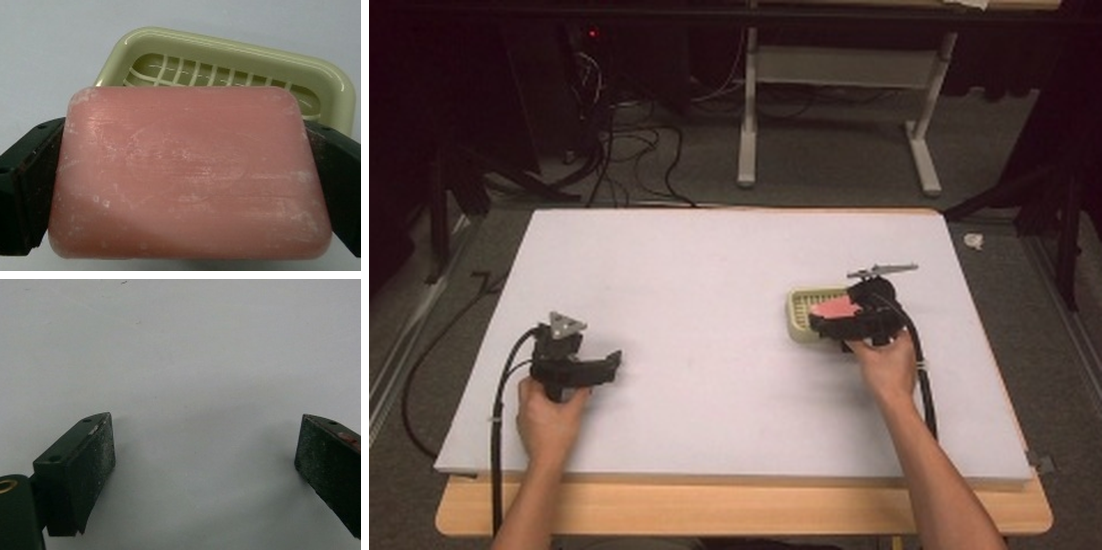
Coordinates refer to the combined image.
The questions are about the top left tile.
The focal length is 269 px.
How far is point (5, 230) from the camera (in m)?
0.065
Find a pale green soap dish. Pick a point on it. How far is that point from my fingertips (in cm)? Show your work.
Where the fingertips would meet: at (178, 138), depth ≈ 11.2 cm
Pale green soap dish: at (240, 61), depth ≈ 14.1 cm
Ahead = object depth - fingertip depth = 14.1 - 11.2 = 2.9 cm
Right of the fingertips ≈ 3.5 cm
Down from the fingertips ≈ -3.9 cm
Distance = √(ahead² + right² + down²) = √(2.9² + 3.5² + (-3.9)²) = 6.0 cm
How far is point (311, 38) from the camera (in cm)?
17.2
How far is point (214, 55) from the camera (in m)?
0.145
